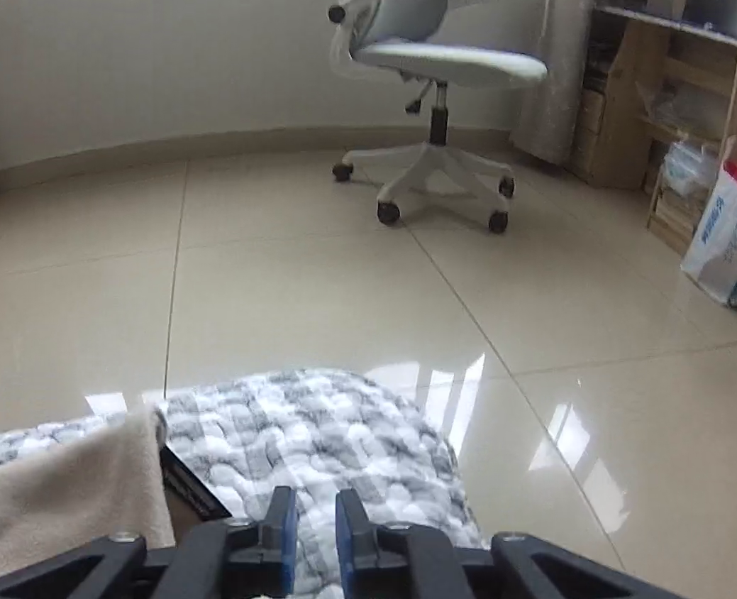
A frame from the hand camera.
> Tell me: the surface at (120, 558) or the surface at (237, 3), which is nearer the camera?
the surface at (120, 558)
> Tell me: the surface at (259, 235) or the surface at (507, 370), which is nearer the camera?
the surface at (507, 370)
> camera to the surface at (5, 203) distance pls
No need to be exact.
roughly 1.5 meters
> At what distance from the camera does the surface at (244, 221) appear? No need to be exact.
roughly 1.4 meters
